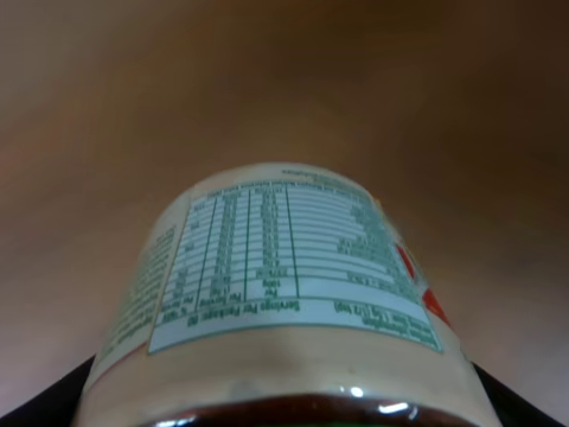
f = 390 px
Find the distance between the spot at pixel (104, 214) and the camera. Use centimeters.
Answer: 29.9 cm, roughly.
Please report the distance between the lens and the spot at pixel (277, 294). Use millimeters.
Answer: 60 mm, roughly.
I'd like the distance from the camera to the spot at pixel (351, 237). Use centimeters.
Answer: Approximately 7.4 cm.
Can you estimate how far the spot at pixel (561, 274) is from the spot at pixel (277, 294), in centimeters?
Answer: Around 31.0 cm, point to point.
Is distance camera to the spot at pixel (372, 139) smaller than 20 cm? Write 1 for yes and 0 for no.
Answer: 0
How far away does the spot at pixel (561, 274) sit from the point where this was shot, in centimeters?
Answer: Close to 28.6 cm.
